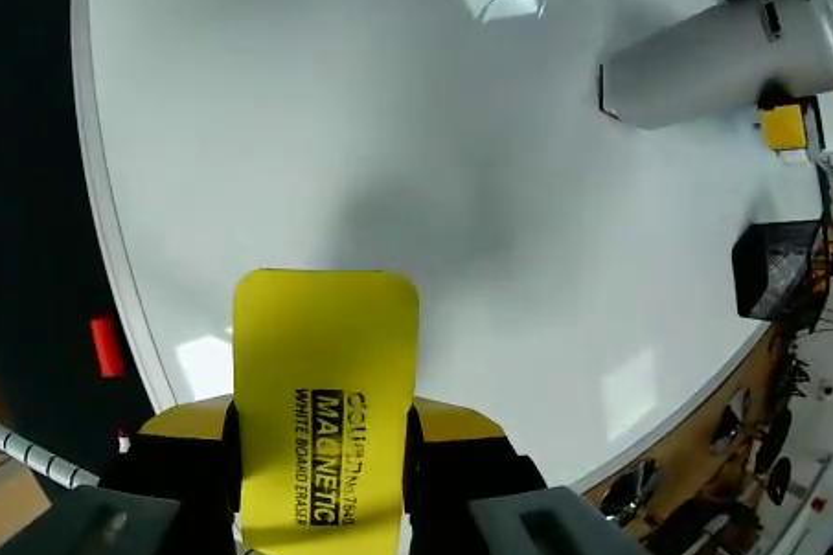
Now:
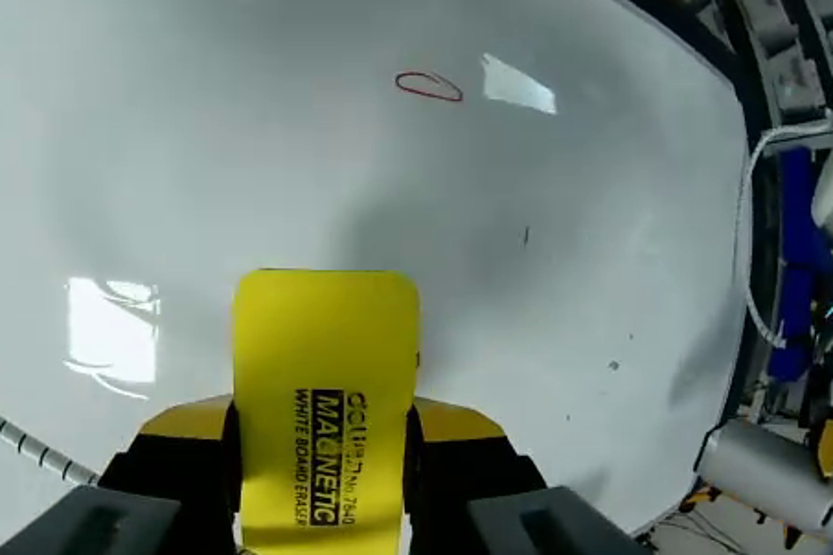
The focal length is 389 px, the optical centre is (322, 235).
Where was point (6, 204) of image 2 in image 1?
[267, 91]
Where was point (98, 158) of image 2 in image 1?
[361, 18]
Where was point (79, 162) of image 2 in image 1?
[343, 26]
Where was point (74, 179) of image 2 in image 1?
[345, 39]
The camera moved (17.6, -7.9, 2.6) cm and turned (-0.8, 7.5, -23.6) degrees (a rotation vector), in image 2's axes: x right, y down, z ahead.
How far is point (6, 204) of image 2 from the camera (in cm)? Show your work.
In image 1: (267, 91)
Lens distortion: too large to triangulate
Depth ≈ 18.3 cm
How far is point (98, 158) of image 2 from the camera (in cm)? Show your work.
In image 1: (361, 18)
Lens distortion: too large to triangulate
Depth ≈ 19.1 cm
